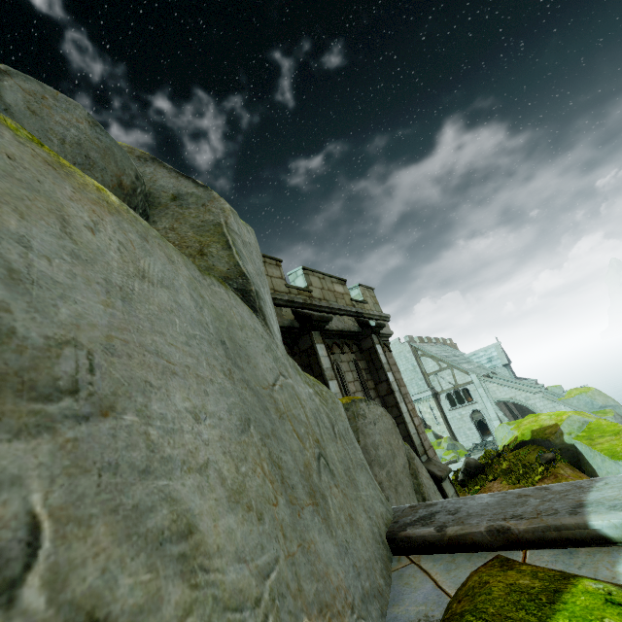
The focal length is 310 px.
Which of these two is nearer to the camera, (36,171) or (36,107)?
(36,171)

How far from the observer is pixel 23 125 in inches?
88.1

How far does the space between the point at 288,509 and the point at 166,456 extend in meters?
0.74

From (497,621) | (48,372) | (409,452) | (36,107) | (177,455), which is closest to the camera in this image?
(48,372)

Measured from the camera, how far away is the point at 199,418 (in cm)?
121

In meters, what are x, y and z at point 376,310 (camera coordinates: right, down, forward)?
(2.50, -0.02, 11.84)

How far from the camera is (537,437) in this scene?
52.1 ft

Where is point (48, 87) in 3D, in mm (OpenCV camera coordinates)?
(-2107, -1787, 2492)

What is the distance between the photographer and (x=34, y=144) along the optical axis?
4.17 ft

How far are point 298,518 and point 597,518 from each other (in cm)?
176

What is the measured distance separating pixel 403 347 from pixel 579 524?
39559 millimetres

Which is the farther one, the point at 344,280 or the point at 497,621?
the point at 344,280

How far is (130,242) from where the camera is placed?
4.80 ft

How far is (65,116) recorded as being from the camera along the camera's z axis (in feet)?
8.29

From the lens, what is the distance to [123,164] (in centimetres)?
294

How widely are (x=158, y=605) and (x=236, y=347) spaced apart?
1383mm

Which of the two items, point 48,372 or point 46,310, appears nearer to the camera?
point 48,372

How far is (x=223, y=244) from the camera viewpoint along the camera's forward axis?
3244mm

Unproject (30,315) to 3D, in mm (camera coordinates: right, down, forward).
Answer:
(-737, 12, 818)

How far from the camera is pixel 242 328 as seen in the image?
88.0 inches

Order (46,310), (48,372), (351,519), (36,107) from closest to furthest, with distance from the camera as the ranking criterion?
(48,372), (46,310), (351,519), (36,107)

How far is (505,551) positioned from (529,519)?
0.85 feet

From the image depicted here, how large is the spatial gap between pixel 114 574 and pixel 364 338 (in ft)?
31.3
